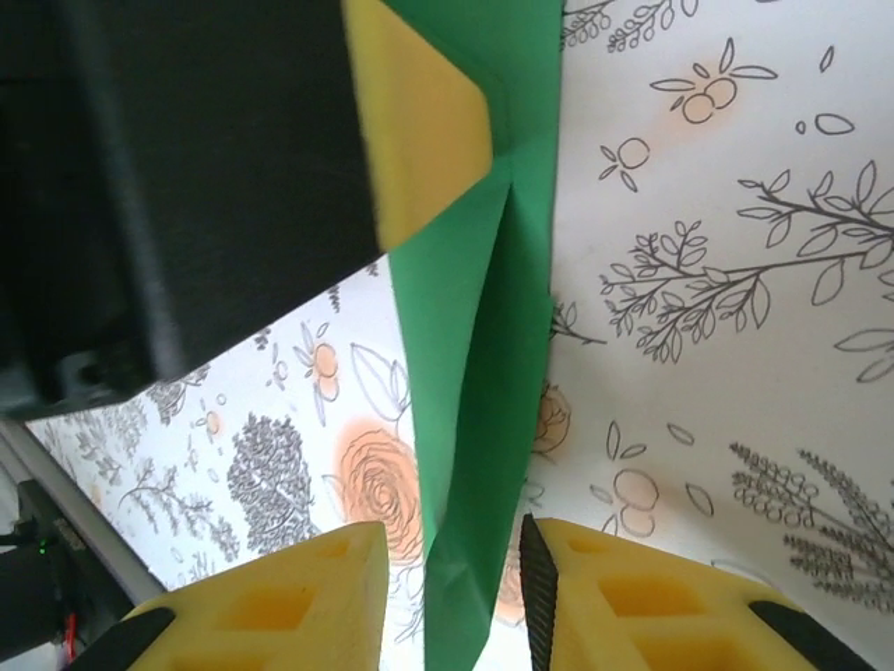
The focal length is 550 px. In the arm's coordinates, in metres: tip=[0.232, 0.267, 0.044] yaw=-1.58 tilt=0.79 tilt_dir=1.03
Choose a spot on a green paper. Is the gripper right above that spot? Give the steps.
Green paper: at (470, 278)
Where the gripper would land: (556, 489)
Error right in the image ≈ -0.020 m
Error up in the image ≈ 0.046 m
Image right, in the arm's axes = (cos(yaw), sin(yaw)) = (cos(-1.58), sin(-1.58)) = (-0.009, -1.000)
Image up, in the arm's axes = (-sin(yaw), cos(yaw)) = (1.000, -0.009)
Move = error right · image right + error up · image up = -0.020 · (-0.009, -1.000) + 0.046 · (1.000, -0.009) = (0.046, 0.020) m
New position = tip + move = (0.232, 0.267) + (0.046, 0.020) = (0.278, 0.287) m
Distance to move = √(0.046² + 0.020²) = 0.050 m
Lined up (within 0.02 m)? 0.050 ≥ 0.02, so no
